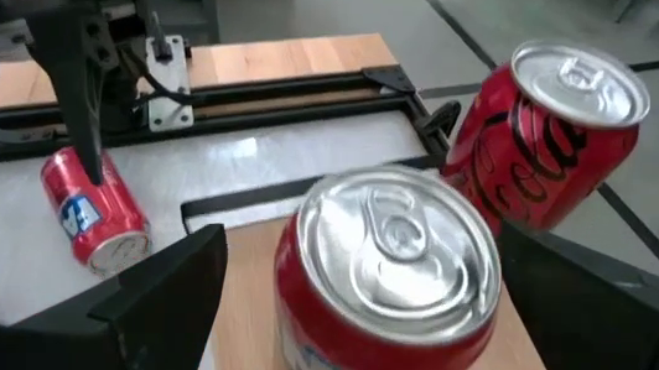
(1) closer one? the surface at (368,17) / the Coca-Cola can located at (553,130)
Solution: The Coca-Cola can located at (553,130)
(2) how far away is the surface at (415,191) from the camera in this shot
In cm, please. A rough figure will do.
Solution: 12 centimeters
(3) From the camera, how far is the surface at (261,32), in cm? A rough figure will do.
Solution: 205 centimeters
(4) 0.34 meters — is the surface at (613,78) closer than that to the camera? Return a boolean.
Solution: True
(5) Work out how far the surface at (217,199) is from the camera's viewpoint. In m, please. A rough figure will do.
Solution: 0.21 meters
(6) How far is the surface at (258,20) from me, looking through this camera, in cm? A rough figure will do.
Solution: 211 centimeters
